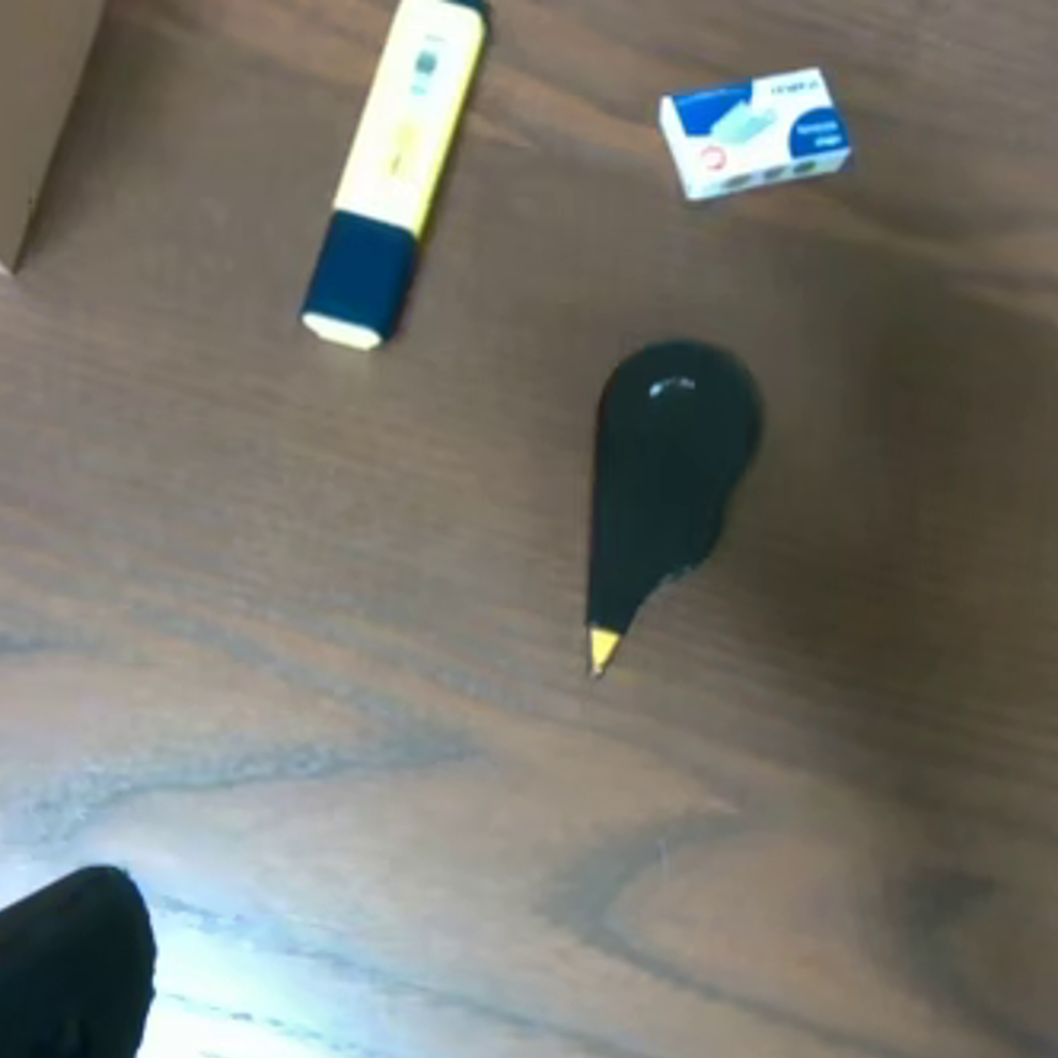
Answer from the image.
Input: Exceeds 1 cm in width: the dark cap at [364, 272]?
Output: Yep
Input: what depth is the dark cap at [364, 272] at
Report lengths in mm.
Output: 288
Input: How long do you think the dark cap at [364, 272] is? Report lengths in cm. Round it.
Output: 4
